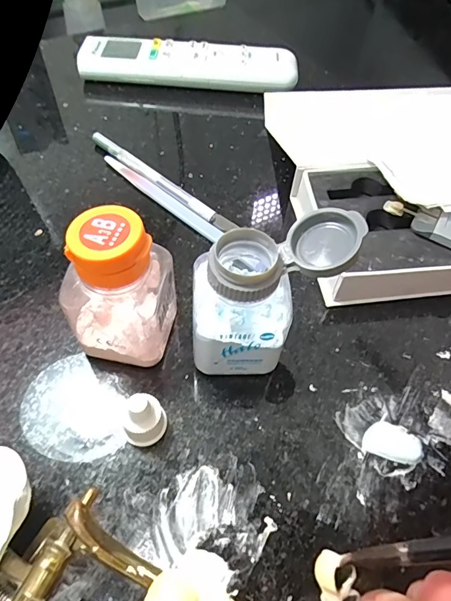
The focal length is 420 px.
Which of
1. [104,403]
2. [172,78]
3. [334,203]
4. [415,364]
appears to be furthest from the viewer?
[172,78]

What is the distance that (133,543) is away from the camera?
162 mm

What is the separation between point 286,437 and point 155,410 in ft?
0.199

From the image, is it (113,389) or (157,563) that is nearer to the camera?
(157,563)

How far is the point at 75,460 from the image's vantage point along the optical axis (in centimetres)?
17.8

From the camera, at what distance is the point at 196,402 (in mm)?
195

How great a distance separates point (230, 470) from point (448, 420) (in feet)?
0.348

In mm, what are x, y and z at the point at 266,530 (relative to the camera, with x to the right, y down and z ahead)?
(17, 93, 167)

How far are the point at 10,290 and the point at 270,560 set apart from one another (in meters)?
0.183

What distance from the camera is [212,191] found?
27.9 centimetres

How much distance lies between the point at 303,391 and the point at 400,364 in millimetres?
54

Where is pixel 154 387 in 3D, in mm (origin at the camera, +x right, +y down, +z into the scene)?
(-34, 42, 199)

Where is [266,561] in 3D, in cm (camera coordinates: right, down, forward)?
(1.6, 10.1, 16.1)

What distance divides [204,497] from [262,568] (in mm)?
34

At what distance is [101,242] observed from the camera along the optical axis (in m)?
0.154

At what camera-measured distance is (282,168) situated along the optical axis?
296mm

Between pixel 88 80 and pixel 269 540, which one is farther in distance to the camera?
pixel 88 80

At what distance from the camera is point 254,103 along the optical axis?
1.126 ft

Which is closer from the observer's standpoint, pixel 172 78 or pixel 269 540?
pixel 269 540

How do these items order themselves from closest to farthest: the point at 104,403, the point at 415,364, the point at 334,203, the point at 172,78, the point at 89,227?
1. the point at 89,227
2. the point at 104,403
3. the point at 415,364
4. the point at 334,203
5. the point at 172,78

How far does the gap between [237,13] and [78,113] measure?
0.784ft

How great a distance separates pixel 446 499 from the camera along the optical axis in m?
0.177

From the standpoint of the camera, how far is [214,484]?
0.176 meters
